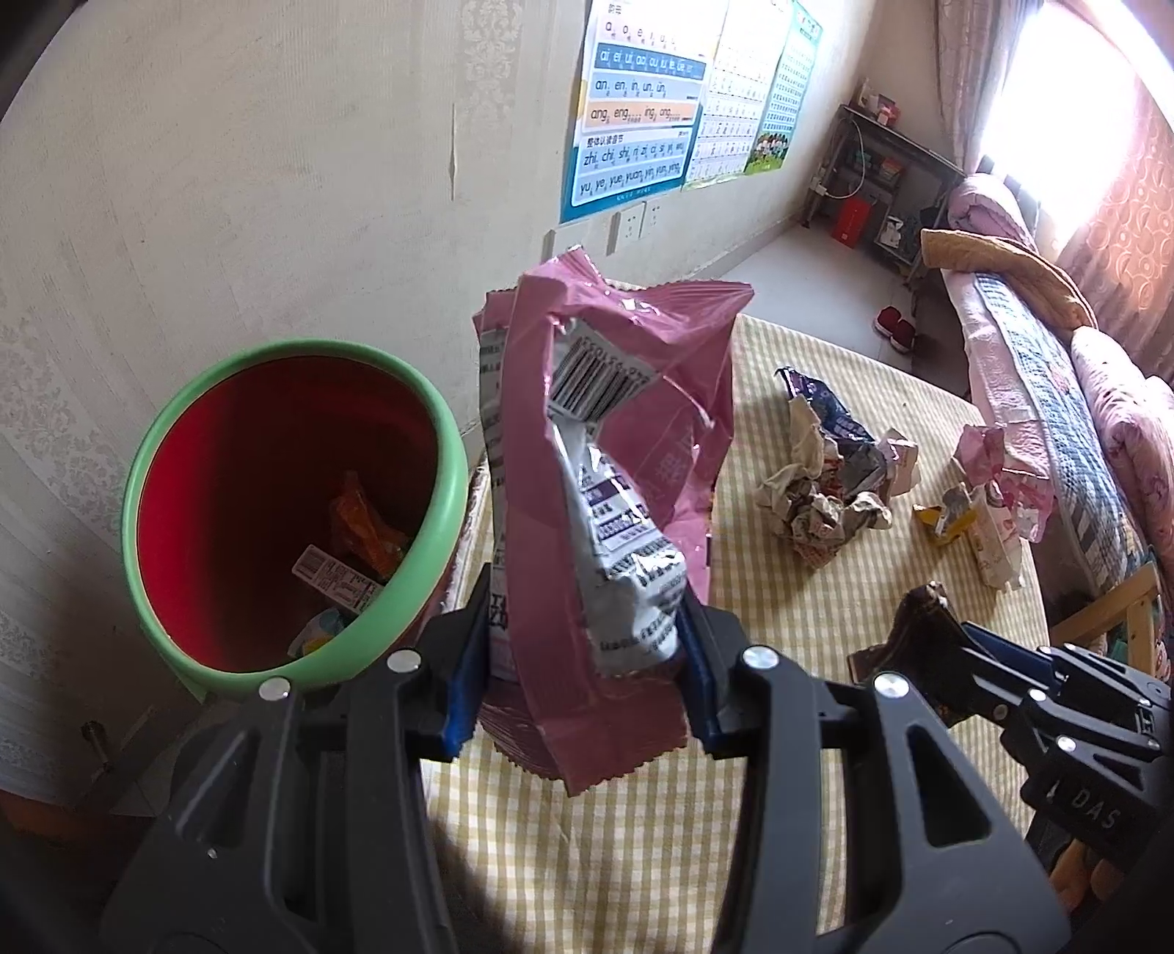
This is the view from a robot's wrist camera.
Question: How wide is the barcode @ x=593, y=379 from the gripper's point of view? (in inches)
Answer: 0.6 inches.

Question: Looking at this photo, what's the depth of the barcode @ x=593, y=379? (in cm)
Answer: 9.6 centimetres.

